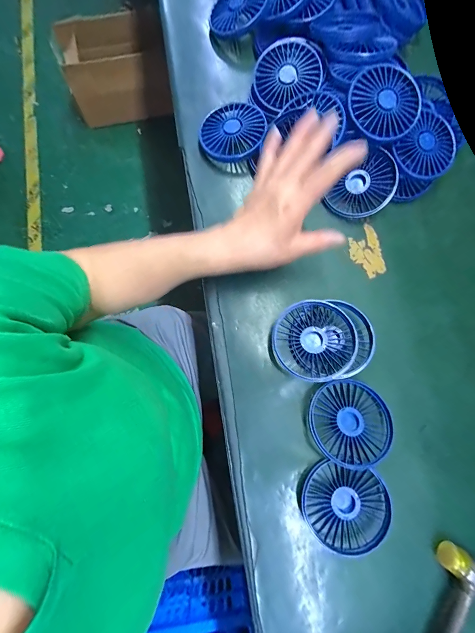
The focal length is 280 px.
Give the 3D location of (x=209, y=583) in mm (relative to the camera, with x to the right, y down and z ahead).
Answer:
(-66, 634, 672)

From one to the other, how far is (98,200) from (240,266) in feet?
3.530

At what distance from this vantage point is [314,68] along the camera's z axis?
36.3 centimetres

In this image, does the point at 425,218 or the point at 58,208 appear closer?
the point at 425,218

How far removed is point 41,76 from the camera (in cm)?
112.3

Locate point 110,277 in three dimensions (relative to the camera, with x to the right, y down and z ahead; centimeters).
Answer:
(-14.0, -4.4, 31.3)

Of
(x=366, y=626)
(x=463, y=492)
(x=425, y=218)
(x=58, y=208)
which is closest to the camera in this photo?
(x=366, y=626)

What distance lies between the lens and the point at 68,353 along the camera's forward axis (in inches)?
8.53

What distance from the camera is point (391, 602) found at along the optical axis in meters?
0.285

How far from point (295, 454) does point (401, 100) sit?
422mm

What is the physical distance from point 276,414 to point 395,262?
0.254 meters

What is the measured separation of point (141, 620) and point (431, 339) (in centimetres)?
41.2

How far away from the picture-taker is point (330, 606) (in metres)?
0.284

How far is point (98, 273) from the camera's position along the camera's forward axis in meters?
0.310

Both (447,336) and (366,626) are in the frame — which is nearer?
(366,626)

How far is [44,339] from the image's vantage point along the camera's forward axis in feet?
0.645

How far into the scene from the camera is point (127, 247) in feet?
1.032

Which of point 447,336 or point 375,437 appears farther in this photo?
point 447,336

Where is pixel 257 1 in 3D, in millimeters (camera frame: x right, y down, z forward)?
(27, -431, 388)

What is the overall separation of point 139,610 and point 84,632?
0.063 meters

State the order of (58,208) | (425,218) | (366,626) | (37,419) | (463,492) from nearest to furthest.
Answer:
(37,419), (366,626), (463,492), (425,218), (58,208)

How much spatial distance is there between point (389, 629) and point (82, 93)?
5.261 ft

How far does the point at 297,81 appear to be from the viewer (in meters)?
0.361
